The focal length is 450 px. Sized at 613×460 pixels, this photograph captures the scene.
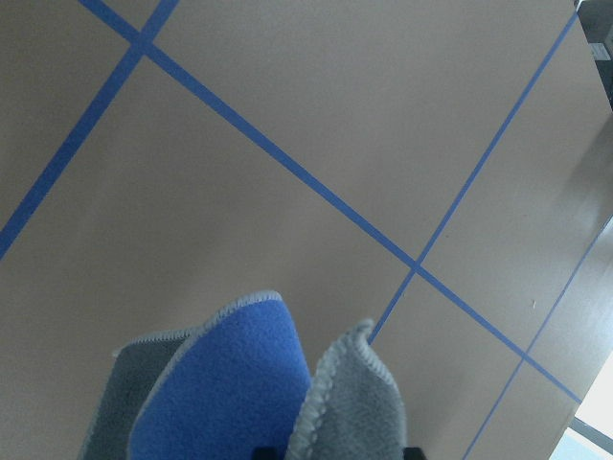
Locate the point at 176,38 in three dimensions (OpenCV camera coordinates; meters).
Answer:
(-0.096, -0.143, 0.328)

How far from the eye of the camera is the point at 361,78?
1.406 ft

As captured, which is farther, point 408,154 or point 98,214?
point 408,154

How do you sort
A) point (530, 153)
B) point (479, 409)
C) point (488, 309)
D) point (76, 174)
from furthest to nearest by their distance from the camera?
point (479, 409), point (488, 309), point (530, 153), point (76, 174)

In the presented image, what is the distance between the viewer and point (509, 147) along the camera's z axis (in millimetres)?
591

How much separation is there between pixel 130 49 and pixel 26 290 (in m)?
0.19

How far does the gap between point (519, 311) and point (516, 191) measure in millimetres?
230

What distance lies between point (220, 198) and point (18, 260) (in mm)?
156

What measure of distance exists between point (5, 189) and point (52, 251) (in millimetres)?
53

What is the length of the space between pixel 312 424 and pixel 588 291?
0.93 meters

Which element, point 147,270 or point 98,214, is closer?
point 98,214

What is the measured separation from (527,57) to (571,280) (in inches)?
18.03

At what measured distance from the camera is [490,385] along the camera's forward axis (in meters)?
0.77

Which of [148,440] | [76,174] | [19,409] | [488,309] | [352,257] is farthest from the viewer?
[488,309]

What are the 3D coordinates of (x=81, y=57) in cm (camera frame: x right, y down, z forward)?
(-15.1, -11.8, 29.9)

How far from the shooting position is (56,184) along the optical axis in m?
0.31

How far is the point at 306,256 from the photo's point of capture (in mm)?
457

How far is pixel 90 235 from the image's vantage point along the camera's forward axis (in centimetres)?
33.6

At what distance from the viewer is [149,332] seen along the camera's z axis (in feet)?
1.27

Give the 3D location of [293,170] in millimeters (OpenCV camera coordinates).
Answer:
(-13, -59, 418)

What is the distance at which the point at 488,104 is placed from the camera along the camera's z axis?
0.54m

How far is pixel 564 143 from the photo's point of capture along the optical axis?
0.66 m

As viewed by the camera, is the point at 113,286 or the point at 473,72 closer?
the point at 113,286
